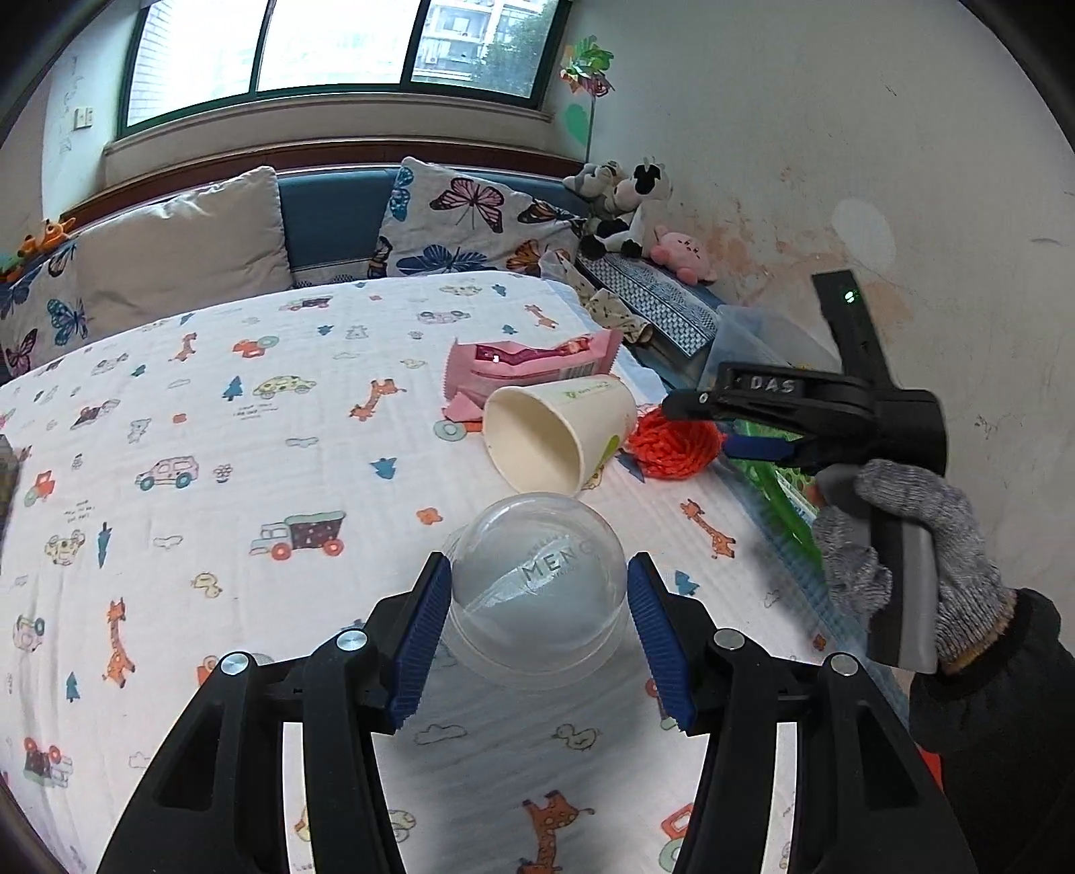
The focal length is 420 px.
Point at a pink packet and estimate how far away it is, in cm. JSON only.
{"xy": [479, 368], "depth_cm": 25.3}
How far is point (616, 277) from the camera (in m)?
1.142
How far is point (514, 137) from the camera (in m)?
1.488
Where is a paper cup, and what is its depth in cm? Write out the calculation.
Pixel: (531, 450)
Endpoints: (486, 447), (632, 429)
Apparent size = √((632 − 486)² + (447 − 429)²) = 147 px
True size ≈ 9.3 cm
Distance = focal length × true size / apparent size = 420 × 9.3 / 147 = 26.6 cm
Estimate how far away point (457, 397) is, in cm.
27.9
